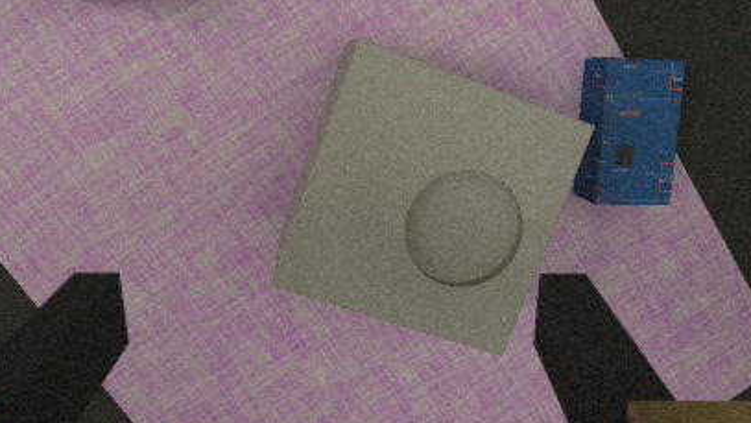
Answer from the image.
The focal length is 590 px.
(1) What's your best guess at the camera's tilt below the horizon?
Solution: 75 degrees
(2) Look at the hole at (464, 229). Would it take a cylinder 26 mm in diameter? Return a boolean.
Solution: true
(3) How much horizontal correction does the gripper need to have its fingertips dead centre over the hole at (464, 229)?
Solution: 58 mm
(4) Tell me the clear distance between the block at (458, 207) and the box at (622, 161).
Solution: 30 mm
